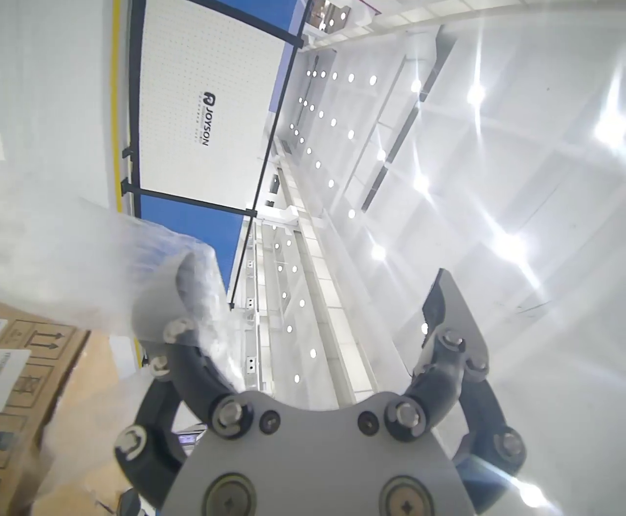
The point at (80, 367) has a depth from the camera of 0.170 m.
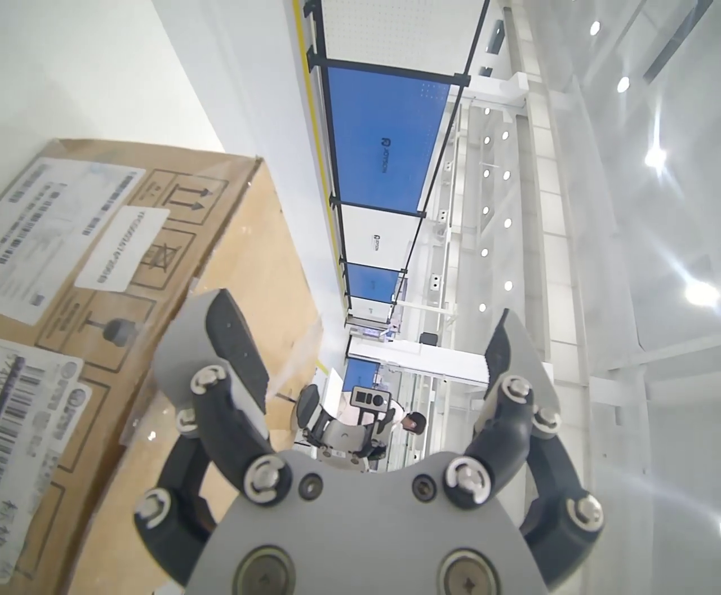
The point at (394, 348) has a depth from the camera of 6.483 m.
